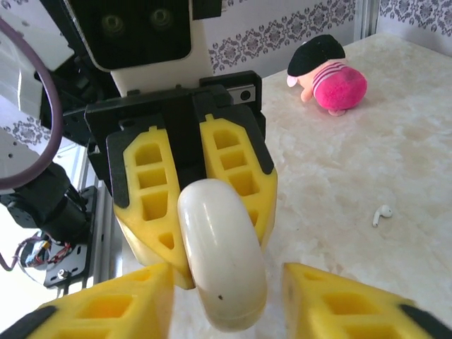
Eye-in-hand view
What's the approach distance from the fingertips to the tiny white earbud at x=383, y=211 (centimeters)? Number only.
22.9
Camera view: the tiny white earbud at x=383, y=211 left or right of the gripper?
right
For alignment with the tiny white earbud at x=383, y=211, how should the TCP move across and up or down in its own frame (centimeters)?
right: 20.2 and down: 13.3
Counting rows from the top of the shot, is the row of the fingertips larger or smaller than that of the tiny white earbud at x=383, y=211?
larger
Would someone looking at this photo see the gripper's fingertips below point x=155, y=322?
no
